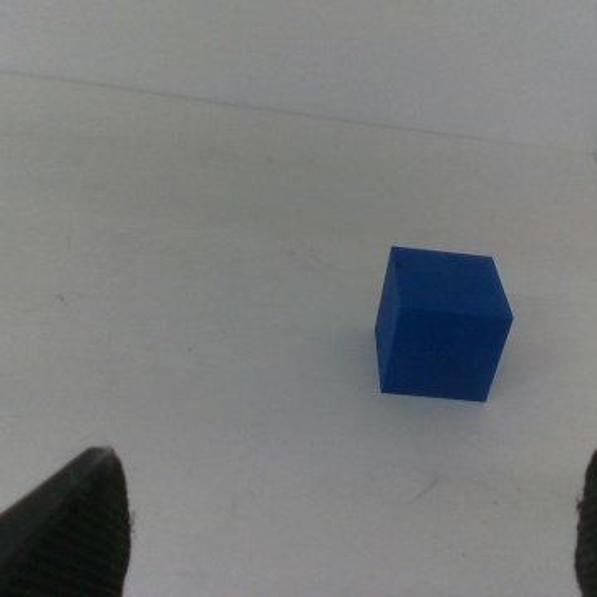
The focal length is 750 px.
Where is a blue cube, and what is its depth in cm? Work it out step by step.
Location: (443, 322)
Edge pixels: (437, 396), (451, 253)
Apparent size = √((451 - 437)² + (396 - 253)²) = 144 px
Real size ≈ 7.0 cm
Distance from the camera = focal length × real size / apparent size = 750 × 7.0 / 144 = 36.5 cm
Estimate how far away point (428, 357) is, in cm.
34.5
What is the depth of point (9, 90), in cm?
57.7
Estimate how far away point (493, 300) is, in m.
0.339
